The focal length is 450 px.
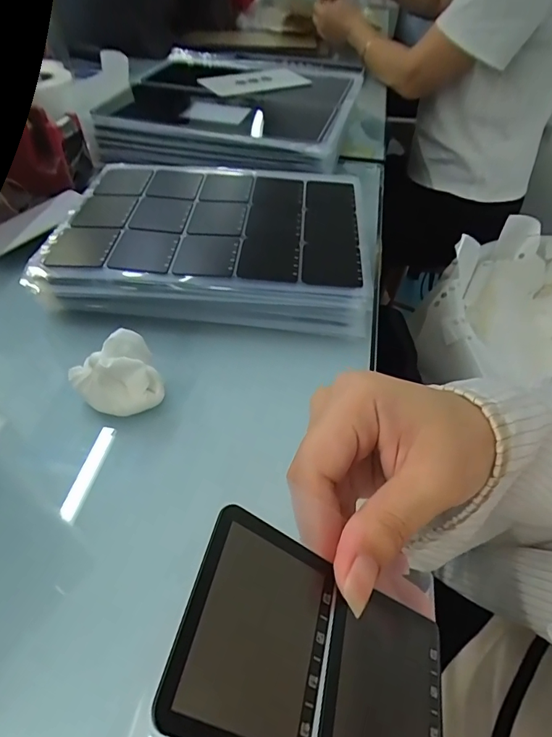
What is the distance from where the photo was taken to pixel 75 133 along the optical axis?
0.512 metres

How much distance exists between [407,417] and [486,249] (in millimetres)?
803

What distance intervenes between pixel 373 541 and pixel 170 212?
37.2cm

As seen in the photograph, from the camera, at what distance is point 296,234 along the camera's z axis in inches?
16.27

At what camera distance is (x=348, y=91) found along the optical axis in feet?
2.362

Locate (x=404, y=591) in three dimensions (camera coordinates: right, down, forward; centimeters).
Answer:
(5.0, 8.6, 17.5)

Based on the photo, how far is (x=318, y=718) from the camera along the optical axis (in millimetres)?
128

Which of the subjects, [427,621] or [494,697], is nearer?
[427,621]

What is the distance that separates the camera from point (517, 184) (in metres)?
0.929

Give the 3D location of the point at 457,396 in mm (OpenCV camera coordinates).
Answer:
(81, 12, 202)

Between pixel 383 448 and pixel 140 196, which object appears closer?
pixel 383 448

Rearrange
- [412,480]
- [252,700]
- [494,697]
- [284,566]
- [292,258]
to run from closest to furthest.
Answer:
[252,700]
[284,566]
[412,480]
[494,697]
[292,258]

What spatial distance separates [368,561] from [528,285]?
3.025 ft

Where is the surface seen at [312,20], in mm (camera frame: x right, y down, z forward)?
(89, -856, 1114)

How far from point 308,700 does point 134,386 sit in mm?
229

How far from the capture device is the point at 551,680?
0.909 ft

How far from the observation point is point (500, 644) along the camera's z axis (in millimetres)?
307

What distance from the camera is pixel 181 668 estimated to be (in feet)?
0.364

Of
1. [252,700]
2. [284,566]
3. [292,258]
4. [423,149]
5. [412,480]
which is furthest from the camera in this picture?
[423,149]

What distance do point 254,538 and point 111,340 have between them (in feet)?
0.704

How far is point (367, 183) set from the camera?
0.630 metres

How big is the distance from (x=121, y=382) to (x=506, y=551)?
0.937 ft
